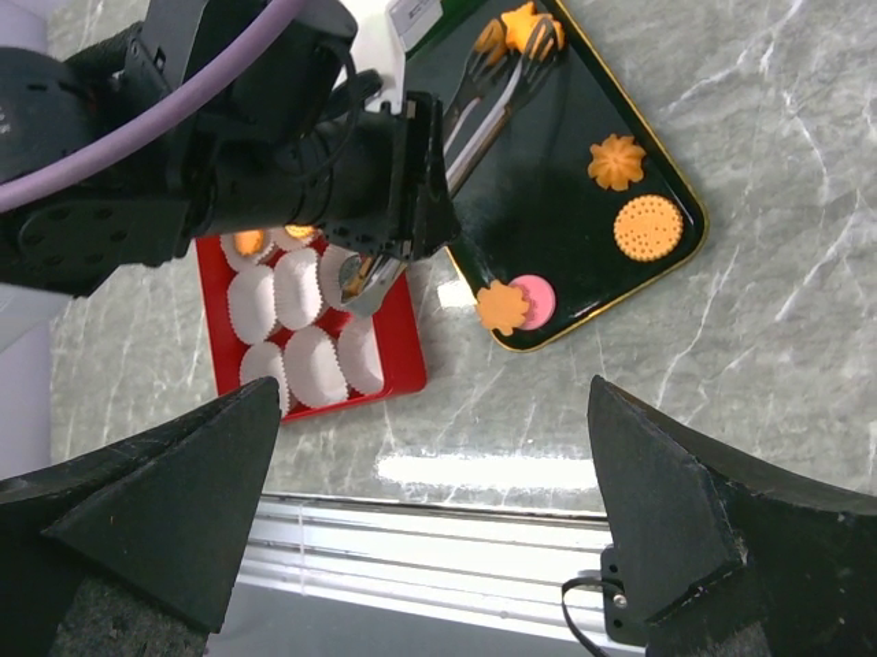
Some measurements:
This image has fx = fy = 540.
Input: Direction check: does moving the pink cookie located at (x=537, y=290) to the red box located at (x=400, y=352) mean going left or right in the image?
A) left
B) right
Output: A
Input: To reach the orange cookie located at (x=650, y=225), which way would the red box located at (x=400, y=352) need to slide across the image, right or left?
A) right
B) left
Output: A
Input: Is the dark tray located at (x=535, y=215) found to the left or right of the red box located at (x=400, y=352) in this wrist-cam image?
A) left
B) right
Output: B
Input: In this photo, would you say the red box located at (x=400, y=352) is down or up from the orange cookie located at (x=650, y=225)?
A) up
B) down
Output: B
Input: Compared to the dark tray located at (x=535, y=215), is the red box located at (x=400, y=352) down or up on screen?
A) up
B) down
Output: B
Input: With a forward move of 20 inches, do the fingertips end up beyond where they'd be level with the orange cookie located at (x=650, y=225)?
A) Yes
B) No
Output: A
